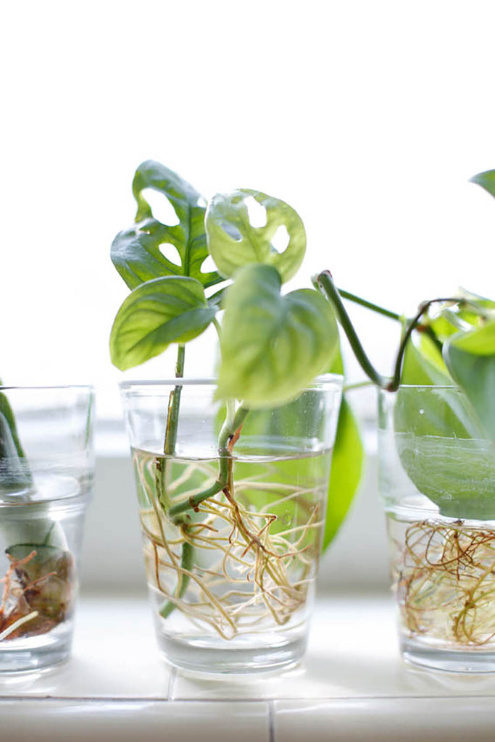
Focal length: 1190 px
Give the depth of point <376, 552> relative to the camera.
Answer: 619 mm
need distance the pothos leaf near <343, 470> to the glass rim near <212, 382>
Answer: 108 mm
Tell me the distance between the camera and point <193, 562>.
Answer: 461 mm
Could you estimate how far the clear drinking glass near <235, 528> is from the camera?
Answer: 458 mm
the depth at the pothos leaf near <343, 470>?
Answer: 534 mm
